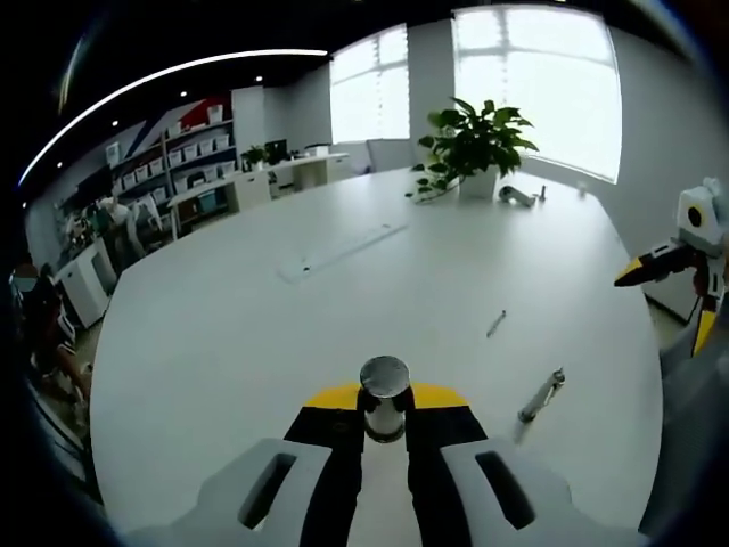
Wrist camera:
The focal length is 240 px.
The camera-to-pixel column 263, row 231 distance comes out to 56.2 cm.
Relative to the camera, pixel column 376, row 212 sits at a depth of 62.8 cm.
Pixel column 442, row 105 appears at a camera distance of 212.6 cm.
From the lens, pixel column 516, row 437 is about 15.1 cm away.
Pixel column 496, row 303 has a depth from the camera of 30.2 cm.
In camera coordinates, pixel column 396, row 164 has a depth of 157.8 cm.
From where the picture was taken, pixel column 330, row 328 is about 28.0 cm away.
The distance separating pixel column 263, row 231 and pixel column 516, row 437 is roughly 64.2 cm.
